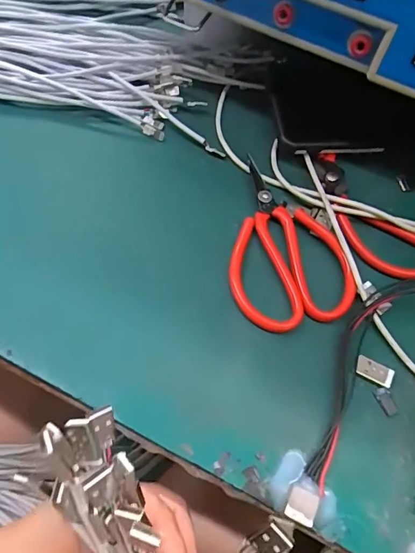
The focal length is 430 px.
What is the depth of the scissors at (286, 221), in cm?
27.5
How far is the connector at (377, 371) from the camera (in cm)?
24.2
